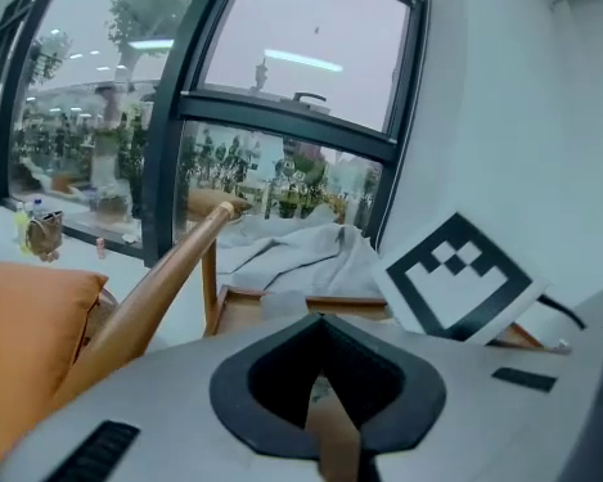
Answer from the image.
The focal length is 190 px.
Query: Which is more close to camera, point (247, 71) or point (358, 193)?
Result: point (247, 71)
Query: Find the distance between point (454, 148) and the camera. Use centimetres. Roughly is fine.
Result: 44
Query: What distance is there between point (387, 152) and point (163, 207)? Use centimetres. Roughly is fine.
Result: 91
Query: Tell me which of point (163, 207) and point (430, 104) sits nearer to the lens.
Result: point (430, 104)
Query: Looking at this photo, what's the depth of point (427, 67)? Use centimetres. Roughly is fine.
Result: 48
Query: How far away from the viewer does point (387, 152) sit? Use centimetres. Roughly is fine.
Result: 66
